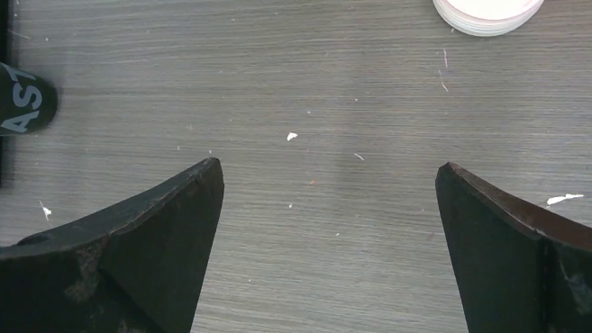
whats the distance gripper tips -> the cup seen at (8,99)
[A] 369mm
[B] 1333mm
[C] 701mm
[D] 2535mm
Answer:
[A]
